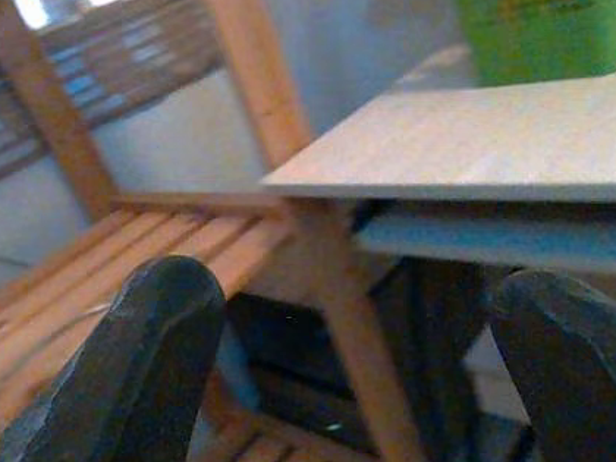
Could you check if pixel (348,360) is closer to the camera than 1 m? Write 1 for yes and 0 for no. 1
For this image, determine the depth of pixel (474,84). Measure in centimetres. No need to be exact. 61 cm
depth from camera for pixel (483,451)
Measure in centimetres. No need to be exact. 87 cm
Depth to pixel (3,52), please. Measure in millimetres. 835 mm
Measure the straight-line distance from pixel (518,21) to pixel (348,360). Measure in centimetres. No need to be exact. 40 cm
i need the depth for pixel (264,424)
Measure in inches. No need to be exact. 42 in
